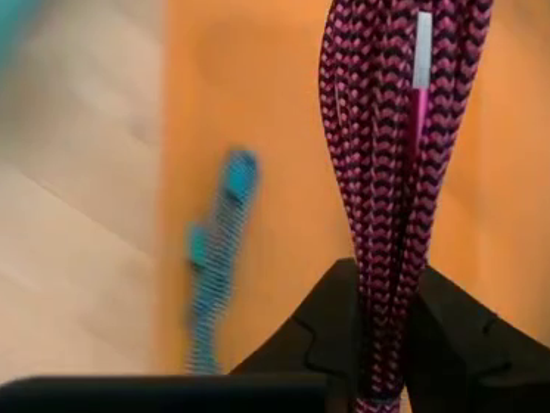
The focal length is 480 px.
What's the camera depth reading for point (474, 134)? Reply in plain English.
Measured from the camera, point (474, 134) is 26.9 centimetres away.

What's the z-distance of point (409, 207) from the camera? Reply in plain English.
From the viewpoint of this photo, point (409, 207) is 7.7 centimetres away.

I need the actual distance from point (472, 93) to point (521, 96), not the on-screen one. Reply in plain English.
The segment joining point (472, 93) and point (521, 96) has a length of 3.3 centimetres.

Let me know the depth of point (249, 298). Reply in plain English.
Measured from the camera, point (249, 298) is 25.8 centimetres away.

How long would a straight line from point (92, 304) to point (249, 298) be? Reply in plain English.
Point (92, 304) and point (249, 298) are 7.8 centimetres apart.

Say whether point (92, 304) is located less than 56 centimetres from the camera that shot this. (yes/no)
yes

